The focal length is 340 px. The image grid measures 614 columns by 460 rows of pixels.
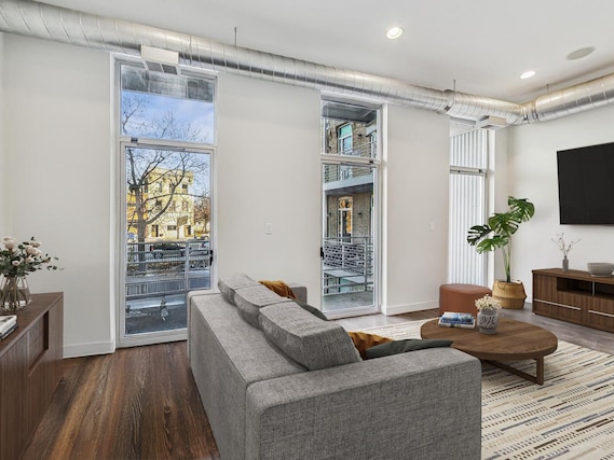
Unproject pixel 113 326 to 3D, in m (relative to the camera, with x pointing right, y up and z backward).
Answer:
(-2.04, -1.03, -3.58)

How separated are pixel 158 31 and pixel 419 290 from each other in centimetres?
457

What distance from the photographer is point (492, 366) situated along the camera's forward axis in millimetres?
3094

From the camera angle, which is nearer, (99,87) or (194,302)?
(194,302)

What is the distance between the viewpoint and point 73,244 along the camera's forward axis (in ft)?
10.9

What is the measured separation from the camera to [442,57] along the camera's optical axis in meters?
3.92

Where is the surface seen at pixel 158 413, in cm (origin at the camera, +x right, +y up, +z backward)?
(-105, -129, -238)

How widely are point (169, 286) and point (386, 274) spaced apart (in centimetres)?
291

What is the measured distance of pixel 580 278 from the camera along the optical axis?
432 centimetres

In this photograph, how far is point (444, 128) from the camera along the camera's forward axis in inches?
206

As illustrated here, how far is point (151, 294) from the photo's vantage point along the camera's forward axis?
385 centimetres

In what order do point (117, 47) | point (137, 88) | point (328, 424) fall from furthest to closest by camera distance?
point (137, 88) → point (117, 47) → point (328, 424)

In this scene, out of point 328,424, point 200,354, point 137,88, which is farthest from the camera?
point 137,88

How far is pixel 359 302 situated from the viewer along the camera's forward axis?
16.5 feet

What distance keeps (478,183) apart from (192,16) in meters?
5.04

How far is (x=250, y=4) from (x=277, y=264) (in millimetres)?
2726

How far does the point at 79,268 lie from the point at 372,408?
3.24 metres

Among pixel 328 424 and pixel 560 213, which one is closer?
pixel 328 424

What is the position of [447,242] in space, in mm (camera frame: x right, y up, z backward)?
(2210, -204, -5327)

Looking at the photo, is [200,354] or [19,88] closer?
[200,354]

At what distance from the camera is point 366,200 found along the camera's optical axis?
4966 millimetres

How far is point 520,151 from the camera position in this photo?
5.64 meters

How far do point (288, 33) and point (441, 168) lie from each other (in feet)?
10.2
